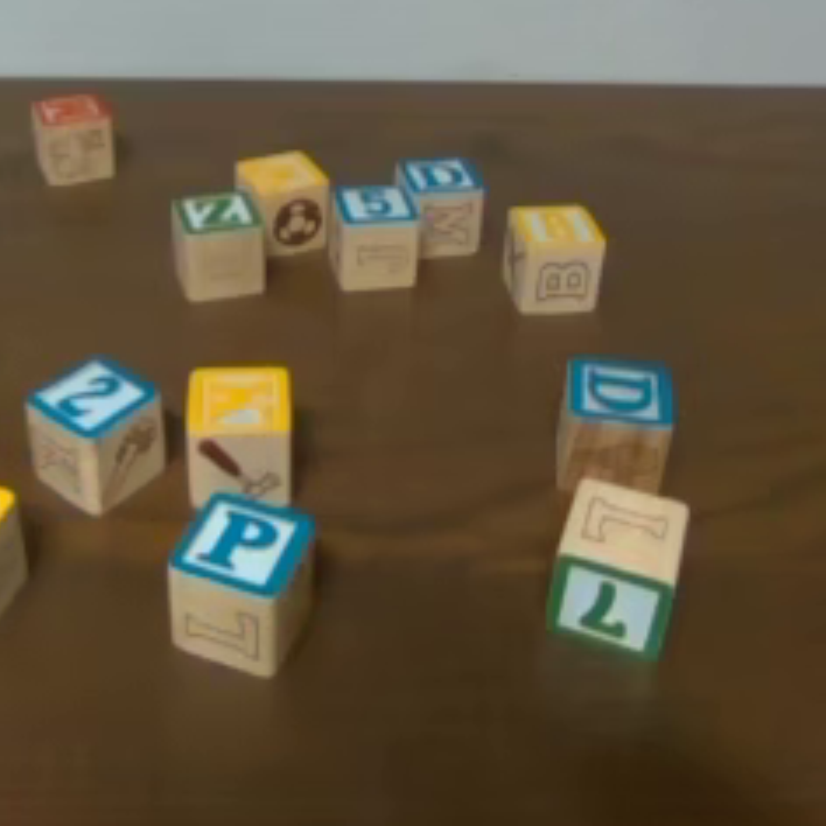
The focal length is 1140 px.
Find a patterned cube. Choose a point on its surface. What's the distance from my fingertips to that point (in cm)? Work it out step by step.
Where the fingertips would meet: pixel (308, 668), depth ~ 9.5 cm
Patterned cube: pixel (92, 414), depth ~ 33.3 cm
Ahead = object depth - fingertip depth = 33.3 - 9.5 = 23.8 cm
Right of the fingertips ~ -6.4 cm
Down from the fingertips ~ 1.3 cm
Straight-line distance = sqrt(ahead**2 + right**2 + down**2) = sqrt(23.8**2 + (-6.4)**2 + 1.3**2) = 24.7 cm
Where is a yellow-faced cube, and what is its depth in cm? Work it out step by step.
Location: (551, 253)
Edge pixels: (554, 208), (554, 313)
Span in the image = 313 - 208 = 105 px
Real span ~ 4.0 cm
Depth = focal length * real span / span in the image = 1140 * 4.0 / 105 = 43.4 cm
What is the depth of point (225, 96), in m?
0.607
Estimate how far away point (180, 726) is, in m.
0.282
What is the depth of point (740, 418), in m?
0.389
